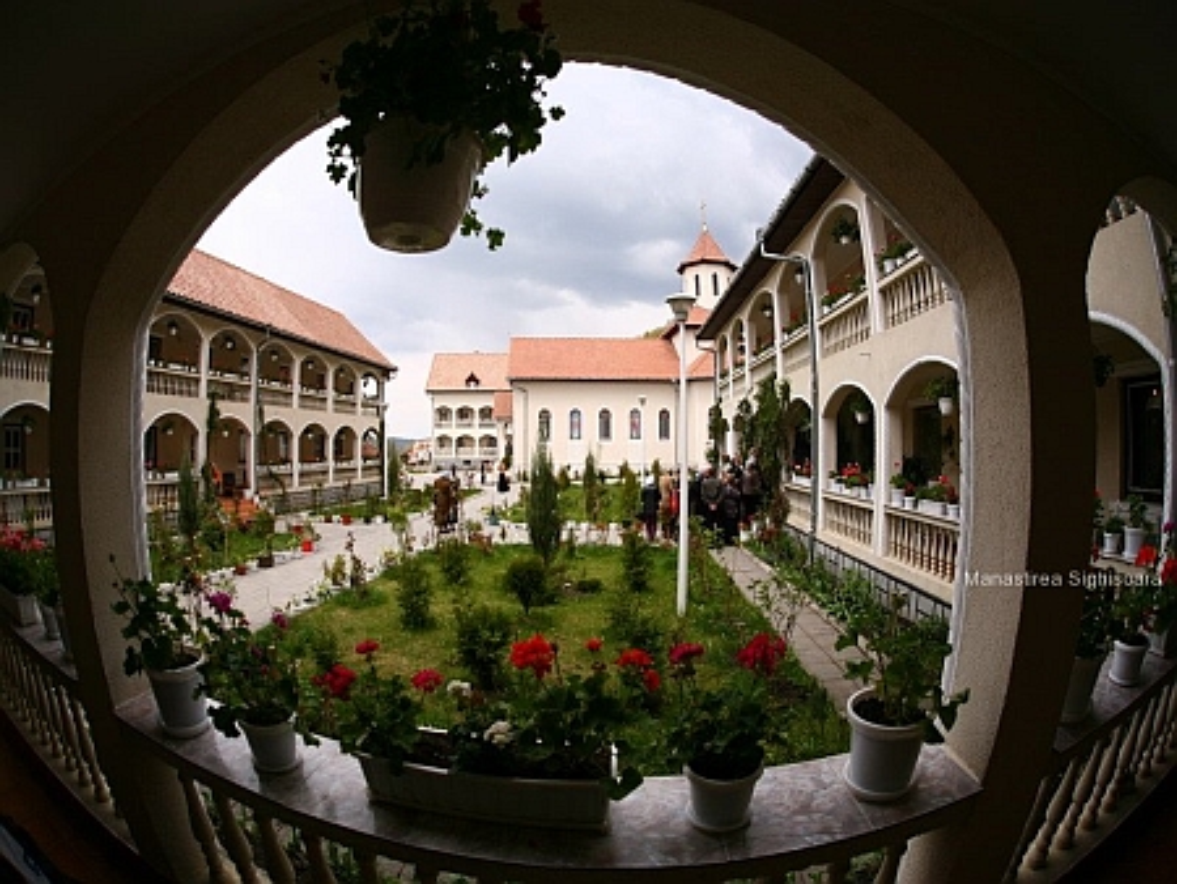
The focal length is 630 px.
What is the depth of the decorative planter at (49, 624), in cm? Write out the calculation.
Opposite edges: (45, 604), (52, 641)
True size ≈ 17.6 cm
Size in pixels = sqrt((52 - 45)^2 + (641 - 604)^2) = 38 px
Distance from the camera = focal length * true size / size in pixels = 630 * 17.6 / 38 = 291.8 cm
